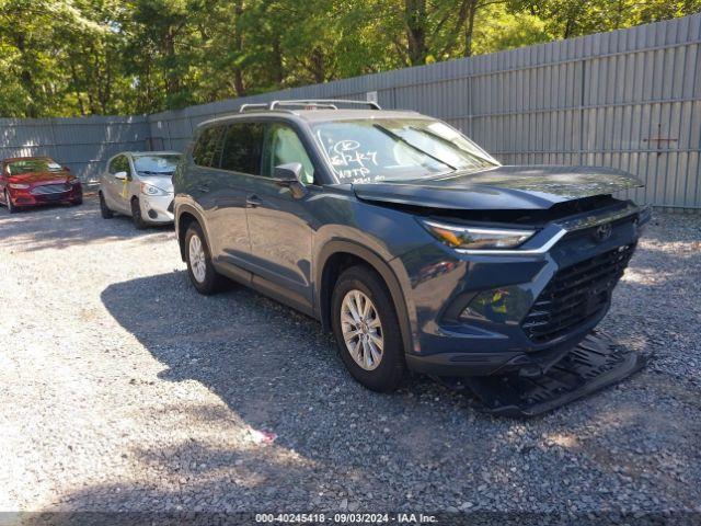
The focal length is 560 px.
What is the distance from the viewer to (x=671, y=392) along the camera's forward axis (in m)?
3.56

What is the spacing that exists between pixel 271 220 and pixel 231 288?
2083 millimetres

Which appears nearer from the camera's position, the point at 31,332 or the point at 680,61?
the point at 31,332

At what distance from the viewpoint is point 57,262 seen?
28.7 ft

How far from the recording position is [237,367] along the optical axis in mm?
4387

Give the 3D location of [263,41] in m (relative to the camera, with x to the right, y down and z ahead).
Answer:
(-3.51, -8.94, 22.38)

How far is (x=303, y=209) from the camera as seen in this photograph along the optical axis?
13.5 feet

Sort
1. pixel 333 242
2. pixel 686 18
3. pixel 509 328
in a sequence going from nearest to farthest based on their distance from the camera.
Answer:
1. pixel 509 328
2. pixel 333 242
3. pixel 686 18

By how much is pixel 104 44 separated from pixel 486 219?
81.6ft

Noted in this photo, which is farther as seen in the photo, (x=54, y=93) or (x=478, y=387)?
(x=54, y=93)

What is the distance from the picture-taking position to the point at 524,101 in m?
10.4

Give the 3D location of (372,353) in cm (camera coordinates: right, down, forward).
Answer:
(15, 60, 371)

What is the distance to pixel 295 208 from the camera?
4227mm

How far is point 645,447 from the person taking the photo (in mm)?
3016

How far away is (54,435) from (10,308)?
3499 millimetres

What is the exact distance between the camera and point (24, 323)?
5.75m

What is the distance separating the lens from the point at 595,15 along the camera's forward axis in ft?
64.2

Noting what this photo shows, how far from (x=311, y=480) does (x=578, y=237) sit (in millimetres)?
1996

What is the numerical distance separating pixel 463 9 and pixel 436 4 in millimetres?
1092

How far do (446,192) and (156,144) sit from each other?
24.2 meters

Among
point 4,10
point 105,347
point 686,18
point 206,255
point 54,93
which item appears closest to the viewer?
point 105,347

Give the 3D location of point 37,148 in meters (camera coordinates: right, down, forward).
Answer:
(-12.40, -4.54, 22.02)

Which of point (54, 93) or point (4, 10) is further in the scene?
point (54, 93)
